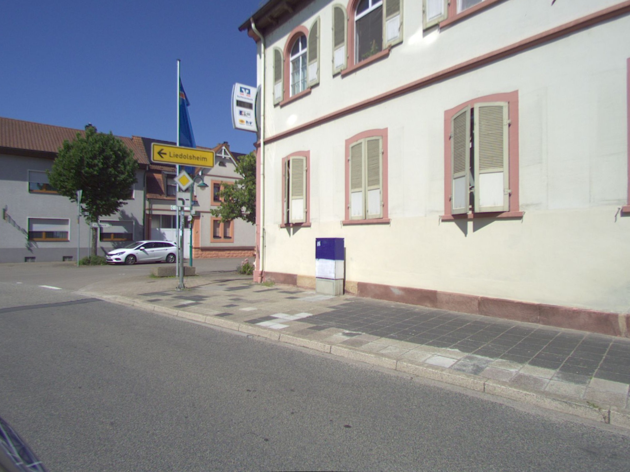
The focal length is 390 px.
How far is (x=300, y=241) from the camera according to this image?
11.2 meters

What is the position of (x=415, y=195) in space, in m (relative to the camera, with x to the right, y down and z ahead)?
(2.10, -0.81, 8.14)

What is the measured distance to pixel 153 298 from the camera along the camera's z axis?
957cm

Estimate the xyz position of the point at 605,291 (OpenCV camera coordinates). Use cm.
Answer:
(411, 76, 557)

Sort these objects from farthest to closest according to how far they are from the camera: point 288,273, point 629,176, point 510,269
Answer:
point 288,273 → point 510,269 → point 629,176

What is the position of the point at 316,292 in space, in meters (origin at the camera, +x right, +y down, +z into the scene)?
(0.05, 1.41, 10.13)

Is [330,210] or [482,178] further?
[330,210]

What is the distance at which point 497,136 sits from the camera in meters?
6.75

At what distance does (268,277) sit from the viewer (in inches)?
491

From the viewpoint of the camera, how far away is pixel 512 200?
658 centimetres

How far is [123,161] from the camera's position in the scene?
24.7 metres

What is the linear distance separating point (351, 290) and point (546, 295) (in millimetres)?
4363

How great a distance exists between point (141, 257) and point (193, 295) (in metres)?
16.1

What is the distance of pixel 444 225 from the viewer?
7.61 m

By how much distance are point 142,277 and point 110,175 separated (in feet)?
34.5

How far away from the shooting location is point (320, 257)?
982cm

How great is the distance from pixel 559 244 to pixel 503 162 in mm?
1571

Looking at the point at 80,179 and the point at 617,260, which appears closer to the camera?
the point at 617,260

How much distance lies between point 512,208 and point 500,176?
0.57 meters

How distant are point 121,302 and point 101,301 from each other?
0.85 meters

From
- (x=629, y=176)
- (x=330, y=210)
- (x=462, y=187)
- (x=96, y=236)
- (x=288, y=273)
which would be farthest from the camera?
(x=96, y=236)

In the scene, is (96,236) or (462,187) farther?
(96,236)

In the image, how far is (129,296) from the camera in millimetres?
10004
